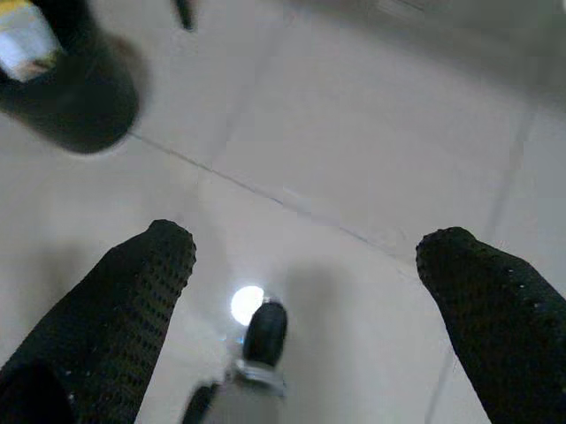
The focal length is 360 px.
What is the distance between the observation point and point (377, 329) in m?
0.633

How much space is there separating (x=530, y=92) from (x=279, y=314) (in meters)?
0.776

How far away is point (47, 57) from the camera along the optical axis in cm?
62.1

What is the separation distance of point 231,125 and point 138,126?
0.649ft

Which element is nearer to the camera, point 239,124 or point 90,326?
point 90,326

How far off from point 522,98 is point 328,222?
56.8 centimetres

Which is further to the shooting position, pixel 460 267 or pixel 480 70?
pixel 480 70

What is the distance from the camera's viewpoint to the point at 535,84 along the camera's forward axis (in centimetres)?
84.5

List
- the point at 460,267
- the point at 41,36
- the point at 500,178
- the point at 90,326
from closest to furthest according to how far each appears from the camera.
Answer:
the point at 90,326, the point at 460,267, the point at 41,36, the point at 500,178

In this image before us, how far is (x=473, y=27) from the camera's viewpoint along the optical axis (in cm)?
88.0

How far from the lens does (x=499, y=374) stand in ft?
0.229

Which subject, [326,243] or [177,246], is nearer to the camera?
[177,246]

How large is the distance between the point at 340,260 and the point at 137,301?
0.615 m

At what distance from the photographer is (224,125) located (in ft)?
2.471

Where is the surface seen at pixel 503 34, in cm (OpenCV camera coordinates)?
(54.1, -42.8, 87.8)

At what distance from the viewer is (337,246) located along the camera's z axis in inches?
26.49

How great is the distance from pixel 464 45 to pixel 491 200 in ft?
1.364

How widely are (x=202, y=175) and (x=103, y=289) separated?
0.669 m

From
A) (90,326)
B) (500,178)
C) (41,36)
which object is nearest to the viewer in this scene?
(90,326)

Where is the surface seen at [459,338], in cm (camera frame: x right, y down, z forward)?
(4.1, 3.1, 8.4)

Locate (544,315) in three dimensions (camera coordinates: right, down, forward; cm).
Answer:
(4.5, 1.9, 6.2)

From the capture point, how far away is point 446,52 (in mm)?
865

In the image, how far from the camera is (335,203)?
2.289 feet
